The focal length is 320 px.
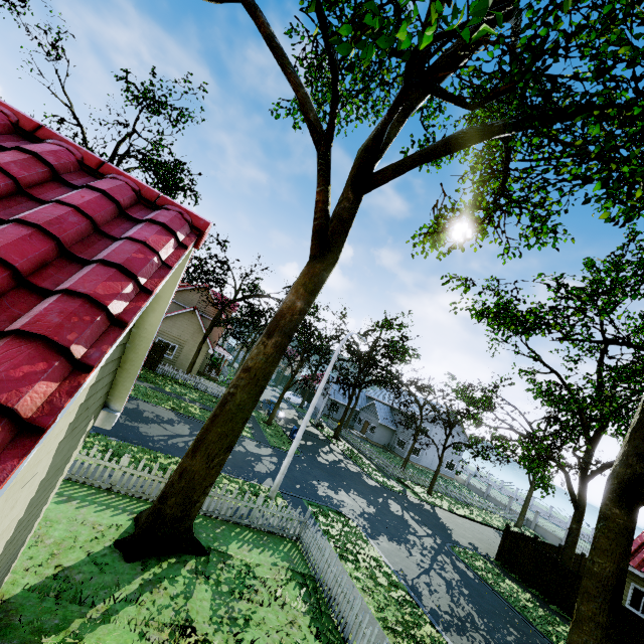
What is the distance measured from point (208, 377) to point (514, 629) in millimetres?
32562

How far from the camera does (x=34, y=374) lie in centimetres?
169

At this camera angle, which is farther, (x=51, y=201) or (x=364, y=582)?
(x=364, y=582)

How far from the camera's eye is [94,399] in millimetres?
4641

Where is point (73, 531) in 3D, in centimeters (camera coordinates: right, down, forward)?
(-577, 488, 749)

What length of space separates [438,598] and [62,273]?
1661 cm

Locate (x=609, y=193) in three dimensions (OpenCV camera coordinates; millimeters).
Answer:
(5813, -2596, 6516)

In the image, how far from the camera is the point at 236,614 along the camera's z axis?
7.34 meters

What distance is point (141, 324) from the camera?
15.1 ft

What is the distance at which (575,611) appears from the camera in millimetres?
6766

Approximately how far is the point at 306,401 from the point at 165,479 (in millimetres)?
45710

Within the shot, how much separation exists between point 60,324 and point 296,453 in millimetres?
23832

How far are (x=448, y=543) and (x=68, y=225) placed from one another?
24.3 meters

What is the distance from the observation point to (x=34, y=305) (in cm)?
200

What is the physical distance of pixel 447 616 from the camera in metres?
11.7

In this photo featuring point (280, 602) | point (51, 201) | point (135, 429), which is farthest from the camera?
point (135, 429)

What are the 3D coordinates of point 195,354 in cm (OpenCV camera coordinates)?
(-1157, 300, 2950)

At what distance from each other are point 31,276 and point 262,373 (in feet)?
24.2

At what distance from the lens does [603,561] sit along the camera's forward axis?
669cm

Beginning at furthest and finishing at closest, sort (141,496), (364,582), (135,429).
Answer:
(135,429), (364,582), (141,496)

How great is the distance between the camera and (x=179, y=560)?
8.09 metres

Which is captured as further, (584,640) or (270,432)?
(270,432)

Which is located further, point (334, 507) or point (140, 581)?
point (334, 507)
